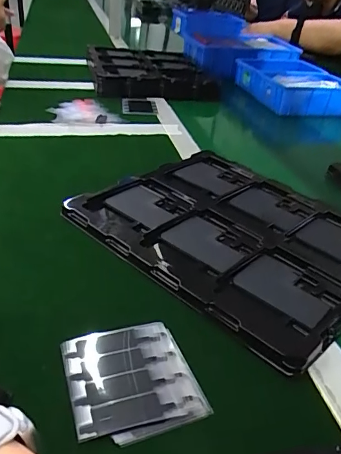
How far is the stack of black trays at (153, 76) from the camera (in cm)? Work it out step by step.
Edge pixels: (90, 71), (215, 81)
Actual size ≈ 29.4 cm
Apparent size = √((215 - 90)² + (81 - 71)²) = 125 px
Focal length ≈ 420 px
Distance = focal length · actual size / apparent size = 420 · 29.4 / 125 = 98.8 cm
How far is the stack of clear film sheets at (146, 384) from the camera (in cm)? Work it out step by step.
Edge pixels: (76, 434), (212, 408)
Actual size ≈ 10.7 cm
Apparent size = √((212 - 76)² + (434 - 408)²) = 138 px
Distance = focal length · actual size / apparent size = 420 · 10.7 / 138 = 32.6 cm
